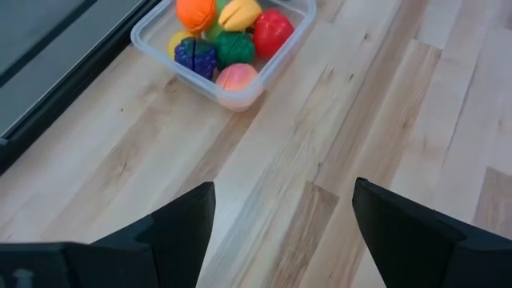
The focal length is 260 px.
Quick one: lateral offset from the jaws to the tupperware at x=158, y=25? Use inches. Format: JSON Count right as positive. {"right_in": -5.3}
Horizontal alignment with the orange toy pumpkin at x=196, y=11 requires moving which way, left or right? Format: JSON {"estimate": "left"}
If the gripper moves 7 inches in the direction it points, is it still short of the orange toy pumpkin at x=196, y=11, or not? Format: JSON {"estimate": true}
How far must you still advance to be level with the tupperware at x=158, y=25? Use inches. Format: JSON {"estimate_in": 9.9}
